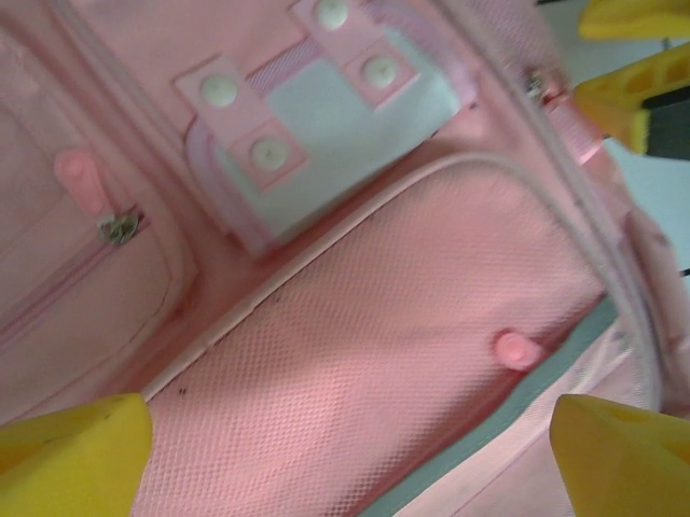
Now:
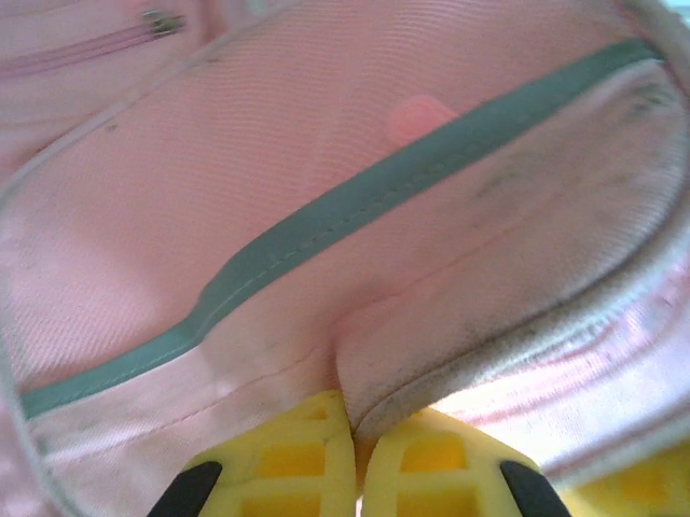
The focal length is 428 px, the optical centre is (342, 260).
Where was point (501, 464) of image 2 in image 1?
on the gripper
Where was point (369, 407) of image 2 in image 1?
moved
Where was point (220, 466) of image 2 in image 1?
on the gripper
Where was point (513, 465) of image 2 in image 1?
on the gripper
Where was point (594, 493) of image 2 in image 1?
out of view
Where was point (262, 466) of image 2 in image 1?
on the gripper
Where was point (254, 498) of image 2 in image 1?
on the gripper
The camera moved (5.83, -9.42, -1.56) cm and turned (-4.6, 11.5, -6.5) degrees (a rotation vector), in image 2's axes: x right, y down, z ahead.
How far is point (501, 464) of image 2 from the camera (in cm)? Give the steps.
Same point in image 1: it moves with the camera, so can't triangulate
Estimated depth ≈ 6.3 cm
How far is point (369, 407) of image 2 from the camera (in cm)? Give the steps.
Same point in image 1: it moved, so can't triangulate
Estimated depth ≈ 8.0 cm
